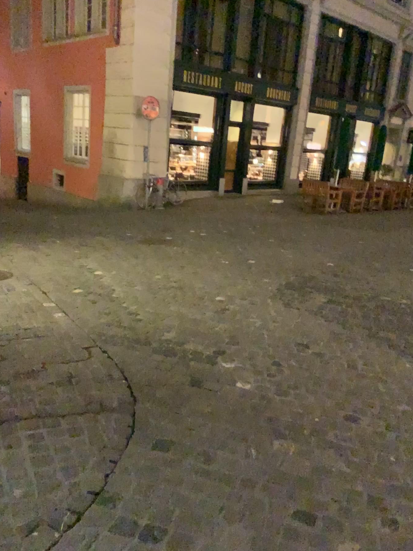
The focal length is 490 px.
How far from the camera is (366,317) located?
4339mm

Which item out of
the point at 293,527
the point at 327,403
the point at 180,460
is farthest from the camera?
the point at 327,403

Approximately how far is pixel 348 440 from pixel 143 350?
1497mm

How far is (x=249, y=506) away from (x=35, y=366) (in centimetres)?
160

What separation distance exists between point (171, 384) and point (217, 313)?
4.79 ft

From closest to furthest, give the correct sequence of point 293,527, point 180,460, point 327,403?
point 293,527 → point 180,460 → point 327,403

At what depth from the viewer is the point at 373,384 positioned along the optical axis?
3.02 m

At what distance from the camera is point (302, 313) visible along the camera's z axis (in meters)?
4.37

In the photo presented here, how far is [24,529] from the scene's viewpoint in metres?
1.69

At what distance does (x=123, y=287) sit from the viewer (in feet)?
15.9

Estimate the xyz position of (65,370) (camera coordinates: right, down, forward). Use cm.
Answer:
(-83, 57, 289)

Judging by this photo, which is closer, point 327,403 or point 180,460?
point 180,460

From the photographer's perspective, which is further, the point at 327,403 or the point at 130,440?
the point at 327,403

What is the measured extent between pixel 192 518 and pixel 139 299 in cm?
285

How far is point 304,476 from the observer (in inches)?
82.2

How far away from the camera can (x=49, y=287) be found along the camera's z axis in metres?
4.65

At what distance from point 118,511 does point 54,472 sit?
0.35m

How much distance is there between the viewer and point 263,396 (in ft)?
9.14

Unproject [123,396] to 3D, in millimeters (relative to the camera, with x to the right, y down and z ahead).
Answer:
(-455, 659, 2666)

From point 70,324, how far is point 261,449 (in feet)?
6.52

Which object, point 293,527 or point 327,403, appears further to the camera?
point 327,403

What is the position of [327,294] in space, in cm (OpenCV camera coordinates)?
(123, 20, 497)

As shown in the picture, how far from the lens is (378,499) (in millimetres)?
1984
